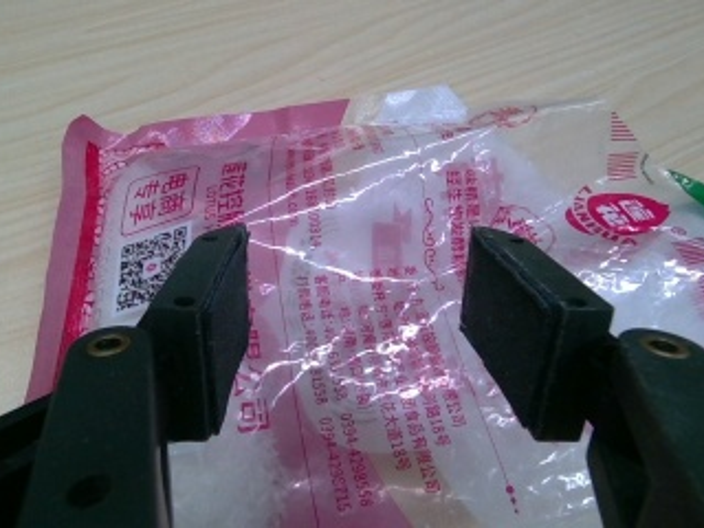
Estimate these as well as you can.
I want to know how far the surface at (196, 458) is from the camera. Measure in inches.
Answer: 4.4
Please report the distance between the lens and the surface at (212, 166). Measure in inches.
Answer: 5.8
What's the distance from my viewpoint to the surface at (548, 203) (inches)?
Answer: 5.8
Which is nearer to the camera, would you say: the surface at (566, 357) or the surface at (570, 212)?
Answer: surface at (566, 357)
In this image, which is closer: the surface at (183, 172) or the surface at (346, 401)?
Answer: surface at (346, 401)
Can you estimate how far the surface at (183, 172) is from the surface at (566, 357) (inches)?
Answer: 4.7
